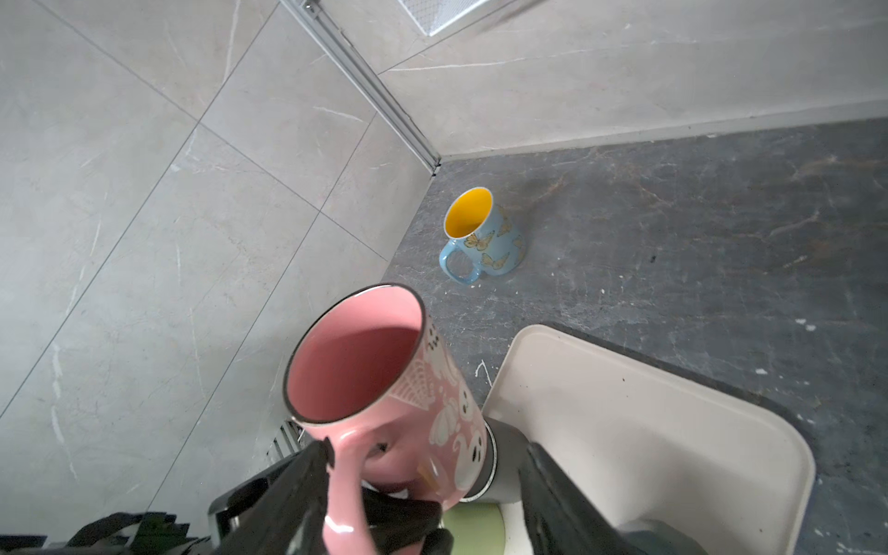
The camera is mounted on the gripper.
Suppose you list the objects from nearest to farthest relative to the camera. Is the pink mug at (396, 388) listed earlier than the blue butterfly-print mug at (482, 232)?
Yes.

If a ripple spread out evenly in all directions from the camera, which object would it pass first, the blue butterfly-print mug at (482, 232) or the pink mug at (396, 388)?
The pink mug.

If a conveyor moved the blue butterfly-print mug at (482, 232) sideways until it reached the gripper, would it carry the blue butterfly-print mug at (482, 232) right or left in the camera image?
Left.

